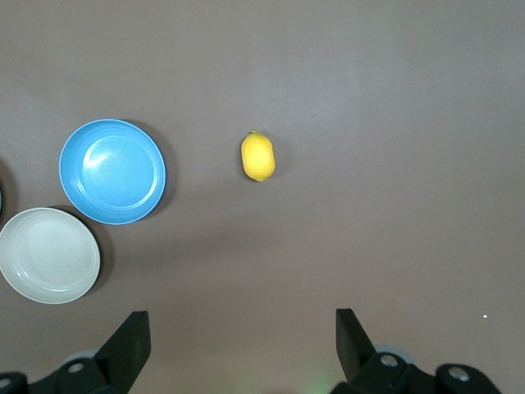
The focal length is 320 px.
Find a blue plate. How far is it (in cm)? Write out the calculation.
Location: (111, 170)
Edge pixels: (59, 171), (165, 171)
Span in pixels = 165 − 59 = 106 px
Physical span ≈ 19.8 cm
Distance = focal length × physical span ÷ span in pixels = 320 × 19.8 ÷ 106 = 59.8 cm
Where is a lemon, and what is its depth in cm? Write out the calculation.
Location: (256, 147)
Edge pixels: (253, 130), (261, 181)
Span in pixels = √((261 − 253)² + (181 − 130)²) = 52 px
Physical span ≈ 9.5 cm
Distance = focal length × physical span ÷ span in pixels = 320 × 9.5 ÷ 52 = 58.5 cm
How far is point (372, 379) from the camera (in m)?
0.094
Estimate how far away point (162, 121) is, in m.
0.602
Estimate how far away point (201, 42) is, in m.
0.577
